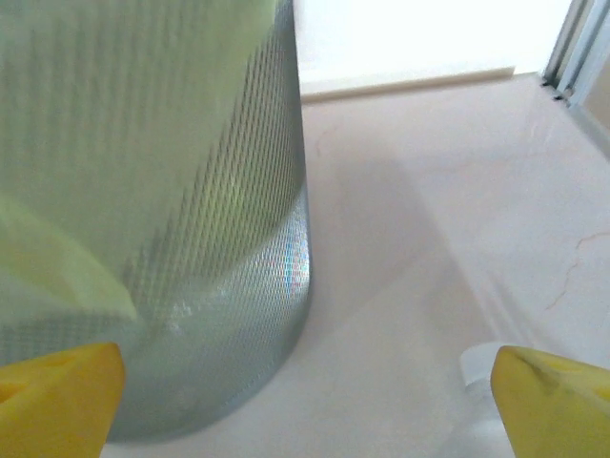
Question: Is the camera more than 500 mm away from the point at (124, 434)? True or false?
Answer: False.

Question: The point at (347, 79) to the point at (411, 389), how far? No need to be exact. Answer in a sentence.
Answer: I get 346 mm.

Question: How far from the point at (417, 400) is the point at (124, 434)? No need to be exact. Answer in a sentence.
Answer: It comes to 164 mm.

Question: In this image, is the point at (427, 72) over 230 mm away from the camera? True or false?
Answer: True.

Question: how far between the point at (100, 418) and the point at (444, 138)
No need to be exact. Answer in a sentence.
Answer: It's about 354 mm.

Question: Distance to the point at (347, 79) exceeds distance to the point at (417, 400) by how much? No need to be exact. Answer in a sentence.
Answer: It's 223 mm deeper.

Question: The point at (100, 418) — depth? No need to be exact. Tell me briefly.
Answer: 85 mm or so.

